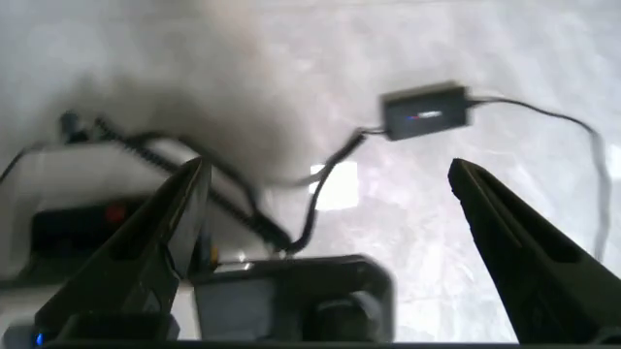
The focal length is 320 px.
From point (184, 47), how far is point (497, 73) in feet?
2.464

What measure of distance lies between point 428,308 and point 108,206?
0.870 metres

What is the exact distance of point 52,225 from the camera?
528mm

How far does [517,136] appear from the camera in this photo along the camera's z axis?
846 mm

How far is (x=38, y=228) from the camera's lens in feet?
1.731

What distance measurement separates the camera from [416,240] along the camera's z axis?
0.878m

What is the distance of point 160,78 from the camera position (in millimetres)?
713

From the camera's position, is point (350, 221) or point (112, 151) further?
point (350, 221)

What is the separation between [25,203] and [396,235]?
79.2cm

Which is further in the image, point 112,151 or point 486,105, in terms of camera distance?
point 486,105

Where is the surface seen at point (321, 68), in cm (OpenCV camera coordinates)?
(2.9, -24.7, 74.2)

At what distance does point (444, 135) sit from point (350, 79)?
0.282 meters

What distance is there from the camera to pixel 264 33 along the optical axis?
711 mm

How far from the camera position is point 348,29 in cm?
72.4

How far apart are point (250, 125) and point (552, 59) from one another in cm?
77.0

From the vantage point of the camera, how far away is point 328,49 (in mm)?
733

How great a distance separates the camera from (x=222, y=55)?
716mm

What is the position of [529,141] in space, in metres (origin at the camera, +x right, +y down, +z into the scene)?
(0.591, -0.090, 0.851)

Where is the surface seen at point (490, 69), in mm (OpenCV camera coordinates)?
(449, -261, 786)

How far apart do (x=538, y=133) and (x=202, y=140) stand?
869 millimetres
